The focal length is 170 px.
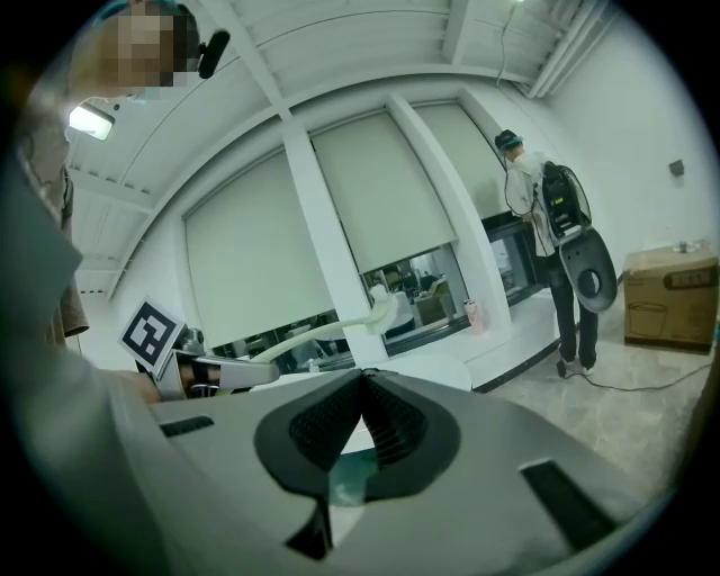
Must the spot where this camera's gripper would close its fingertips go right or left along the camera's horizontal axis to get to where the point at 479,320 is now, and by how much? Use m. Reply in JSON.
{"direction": "right", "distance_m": 0.820}

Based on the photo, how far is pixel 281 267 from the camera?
1.263 m

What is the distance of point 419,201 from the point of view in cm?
116.7

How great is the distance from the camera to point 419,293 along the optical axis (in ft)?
4.448

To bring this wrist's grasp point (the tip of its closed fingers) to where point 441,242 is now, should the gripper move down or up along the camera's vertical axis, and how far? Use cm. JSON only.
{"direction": "up", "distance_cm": 36.9}

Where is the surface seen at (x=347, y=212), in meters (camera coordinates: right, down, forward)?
(-0.110, -0.558, 1.223)

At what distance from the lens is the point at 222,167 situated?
1163 millimetres

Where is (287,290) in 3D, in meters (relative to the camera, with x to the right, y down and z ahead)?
(-0.577, 0.039, 1.260)

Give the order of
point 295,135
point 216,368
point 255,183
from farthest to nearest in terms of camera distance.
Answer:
point 255,183 → point 295,135 → point 216,368

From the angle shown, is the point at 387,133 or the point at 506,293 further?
the point at 506,293

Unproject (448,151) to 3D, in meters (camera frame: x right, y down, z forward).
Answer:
(0.745, -1.159, 1.143)

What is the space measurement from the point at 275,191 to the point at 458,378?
5.987 feet

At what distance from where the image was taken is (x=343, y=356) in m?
1.505

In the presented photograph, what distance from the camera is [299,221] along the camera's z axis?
1246mm

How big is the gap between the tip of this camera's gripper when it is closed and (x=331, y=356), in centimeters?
165.0

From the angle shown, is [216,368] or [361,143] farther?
[361,143]

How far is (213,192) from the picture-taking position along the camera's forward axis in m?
1.348

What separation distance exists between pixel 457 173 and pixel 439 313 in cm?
107.7

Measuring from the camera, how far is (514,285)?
4.346 feet

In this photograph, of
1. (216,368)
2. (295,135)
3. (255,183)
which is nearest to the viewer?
(216,368)

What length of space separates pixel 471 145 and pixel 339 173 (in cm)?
124.5

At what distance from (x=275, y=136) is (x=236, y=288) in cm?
142.5

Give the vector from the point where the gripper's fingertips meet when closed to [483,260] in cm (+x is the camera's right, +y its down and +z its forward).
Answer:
(79.0, -21.7, 84.9)

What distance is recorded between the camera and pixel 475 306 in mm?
1013

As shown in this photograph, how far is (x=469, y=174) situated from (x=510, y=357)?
1.458 meters

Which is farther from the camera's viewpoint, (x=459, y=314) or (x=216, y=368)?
(x=459, y=314)

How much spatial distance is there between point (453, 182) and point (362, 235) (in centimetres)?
74.1
